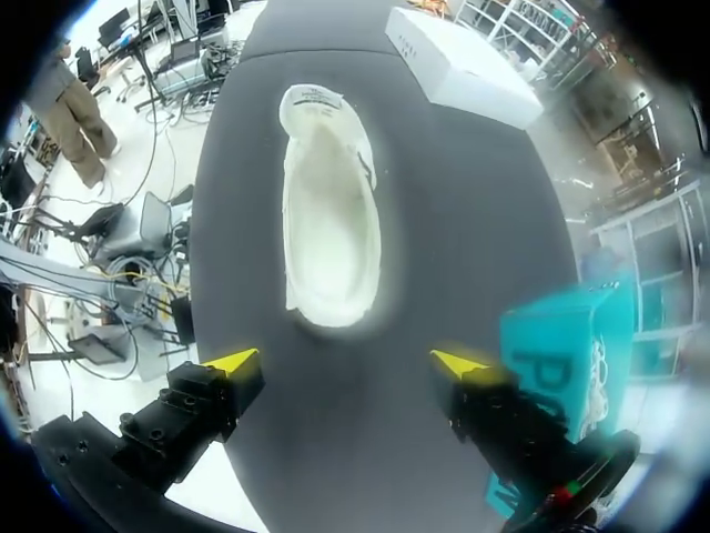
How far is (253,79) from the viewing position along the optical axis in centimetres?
31.2

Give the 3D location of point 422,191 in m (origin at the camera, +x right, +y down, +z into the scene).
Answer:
(0.102, -0.107, 0.299)

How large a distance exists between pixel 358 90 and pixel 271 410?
503 mm

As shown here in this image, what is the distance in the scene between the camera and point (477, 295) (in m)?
0.28

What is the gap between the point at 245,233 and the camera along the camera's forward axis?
0.858ft

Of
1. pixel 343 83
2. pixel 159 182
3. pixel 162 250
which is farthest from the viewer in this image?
pixel 159 182

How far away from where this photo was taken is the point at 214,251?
253 millimetres

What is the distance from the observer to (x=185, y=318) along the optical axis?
789 mm

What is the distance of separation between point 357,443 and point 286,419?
3.68 inches

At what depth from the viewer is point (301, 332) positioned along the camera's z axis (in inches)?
9.87

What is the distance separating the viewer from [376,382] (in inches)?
9.86

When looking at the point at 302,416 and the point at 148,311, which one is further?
the point at 148,311

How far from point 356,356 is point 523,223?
1.155 feet

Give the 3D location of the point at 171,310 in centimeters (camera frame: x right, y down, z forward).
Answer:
(-75.2, 17.3, 78.3)

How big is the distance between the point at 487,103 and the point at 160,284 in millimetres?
1237

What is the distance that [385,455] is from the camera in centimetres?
23.3

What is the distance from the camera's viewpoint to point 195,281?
244mm

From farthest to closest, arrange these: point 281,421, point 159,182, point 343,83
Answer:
point 159,182 > point 343,83 > point 281,421

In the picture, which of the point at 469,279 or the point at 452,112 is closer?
the point at 469,279

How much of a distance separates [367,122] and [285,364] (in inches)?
14.00

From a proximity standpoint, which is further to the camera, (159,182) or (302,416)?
(159,182)

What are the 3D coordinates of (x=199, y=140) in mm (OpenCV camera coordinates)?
(-927, -805, 1081)

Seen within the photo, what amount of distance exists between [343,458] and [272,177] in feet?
1.23
